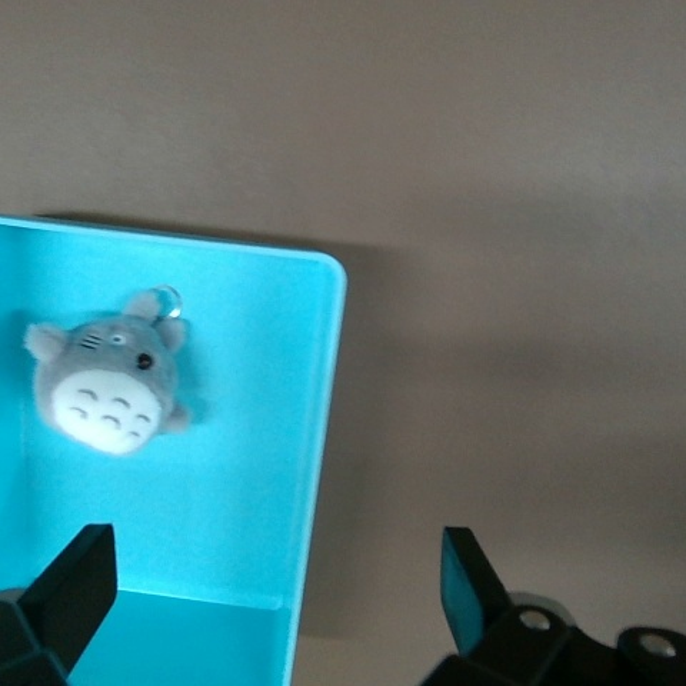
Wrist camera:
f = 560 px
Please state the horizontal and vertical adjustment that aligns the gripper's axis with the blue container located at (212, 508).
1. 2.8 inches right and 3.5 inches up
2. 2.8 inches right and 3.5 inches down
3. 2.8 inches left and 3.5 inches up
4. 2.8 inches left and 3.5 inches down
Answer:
4. 2.8 inches left and 3.5 inches down
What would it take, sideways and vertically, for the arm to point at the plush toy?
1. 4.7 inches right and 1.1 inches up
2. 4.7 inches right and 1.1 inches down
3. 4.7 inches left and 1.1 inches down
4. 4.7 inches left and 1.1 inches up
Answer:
4. 4.7 inches left and 1.1 inches up
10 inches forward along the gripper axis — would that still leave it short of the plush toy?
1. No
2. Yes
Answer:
1. No
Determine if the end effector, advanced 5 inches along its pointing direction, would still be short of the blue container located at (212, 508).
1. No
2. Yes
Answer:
2. Yes
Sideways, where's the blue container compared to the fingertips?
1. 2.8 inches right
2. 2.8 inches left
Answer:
2. 2.8 inches left
